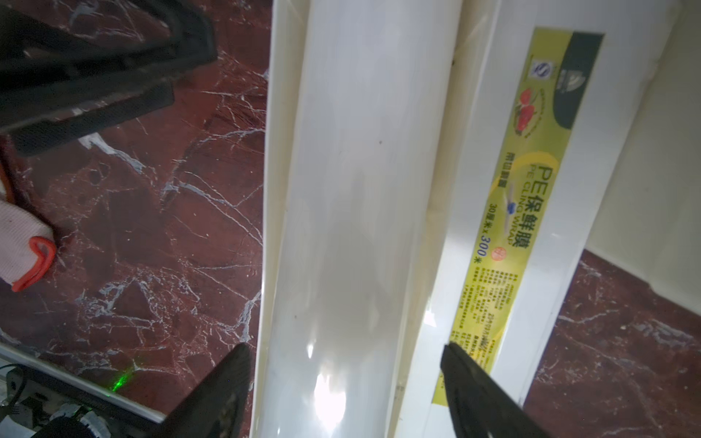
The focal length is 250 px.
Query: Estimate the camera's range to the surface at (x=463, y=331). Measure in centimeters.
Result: 15.2
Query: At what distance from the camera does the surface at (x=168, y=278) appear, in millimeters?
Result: 219
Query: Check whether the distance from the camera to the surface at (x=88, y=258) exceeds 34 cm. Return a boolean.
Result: false
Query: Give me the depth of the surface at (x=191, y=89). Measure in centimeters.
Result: 17.8
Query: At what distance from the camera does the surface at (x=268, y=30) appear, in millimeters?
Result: 162
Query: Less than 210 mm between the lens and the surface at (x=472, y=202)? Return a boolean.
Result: true
